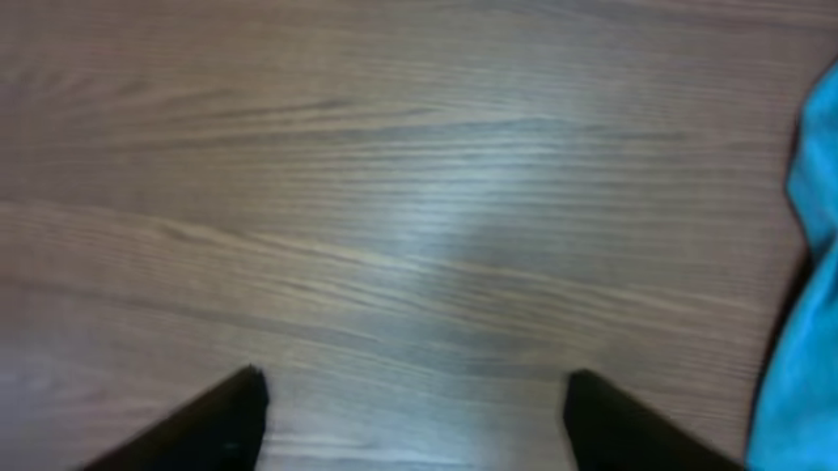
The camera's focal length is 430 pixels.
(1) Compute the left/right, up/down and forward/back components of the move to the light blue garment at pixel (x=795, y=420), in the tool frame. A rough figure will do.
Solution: Right: 0.27 m, then down: 0.17 m, then forward: 0.15 m
